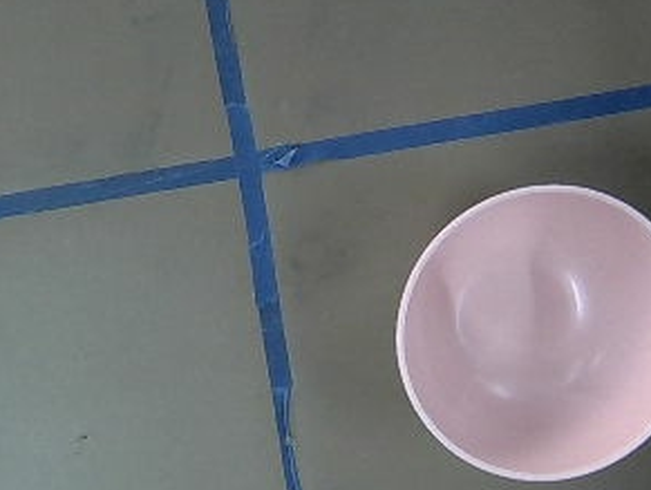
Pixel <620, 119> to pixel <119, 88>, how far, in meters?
about 0.22 m
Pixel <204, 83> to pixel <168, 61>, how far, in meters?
about 0.02 m
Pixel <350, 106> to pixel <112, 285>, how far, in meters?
about 0.13 m
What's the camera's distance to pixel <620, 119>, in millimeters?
about 466 mm
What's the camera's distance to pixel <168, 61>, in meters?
about 0.45 m
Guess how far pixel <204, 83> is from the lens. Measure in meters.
about 0.45 m
